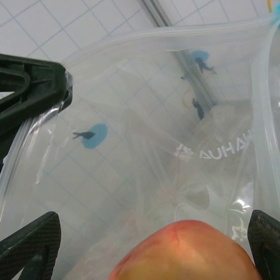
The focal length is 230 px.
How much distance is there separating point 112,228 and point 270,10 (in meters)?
0.63

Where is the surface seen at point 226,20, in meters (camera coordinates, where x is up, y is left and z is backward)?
(0.292, -0.211, -0.544)

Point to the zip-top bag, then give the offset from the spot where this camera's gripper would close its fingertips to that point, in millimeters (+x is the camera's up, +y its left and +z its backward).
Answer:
(153,117), offset (108, -36, -629)

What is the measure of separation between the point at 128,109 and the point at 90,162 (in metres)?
0.19

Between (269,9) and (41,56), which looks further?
(41,56)

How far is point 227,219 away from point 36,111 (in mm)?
411

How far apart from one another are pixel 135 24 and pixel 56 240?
680 millimetres

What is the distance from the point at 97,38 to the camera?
2.018ft

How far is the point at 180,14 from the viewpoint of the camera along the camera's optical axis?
0.63 meters

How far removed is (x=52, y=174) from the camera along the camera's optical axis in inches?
23.55

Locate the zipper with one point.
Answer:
[264,117]

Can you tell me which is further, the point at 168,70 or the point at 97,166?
the point at 168,70

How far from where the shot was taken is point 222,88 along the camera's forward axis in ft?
2.36

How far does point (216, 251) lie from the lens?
85 millimetres

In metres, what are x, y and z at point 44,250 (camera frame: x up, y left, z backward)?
(-0.040, 0.035, -0.084)

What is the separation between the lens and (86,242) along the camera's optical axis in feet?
2.16

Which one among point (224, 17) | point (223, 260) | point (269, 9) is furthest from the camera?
point (224, 17)

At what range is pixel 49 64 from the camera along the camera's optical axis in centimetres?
9.4

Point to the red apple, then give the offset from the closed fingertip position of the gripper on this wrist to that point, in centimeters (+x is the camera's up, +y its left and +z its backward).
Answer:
[188,252], offset (-0.8, -1.2, 0.9)

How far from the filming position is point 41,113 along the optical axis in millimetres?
94
